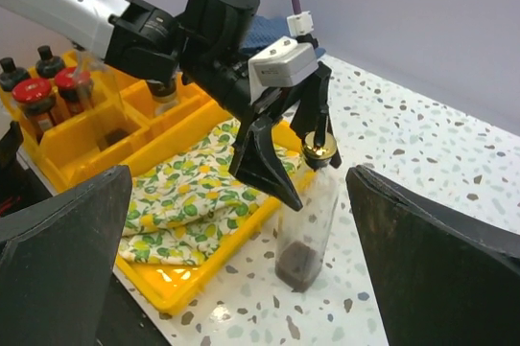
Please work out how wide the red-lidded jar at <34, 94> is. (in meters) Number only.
0.059
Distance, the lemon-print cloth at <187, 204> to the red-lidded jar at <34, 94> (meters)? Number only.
0.350
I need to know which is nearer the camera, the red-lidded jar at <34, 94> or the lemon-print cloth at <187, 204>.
lemon-print cloth
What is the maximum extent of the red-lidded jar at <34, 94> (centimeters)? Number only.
9.6
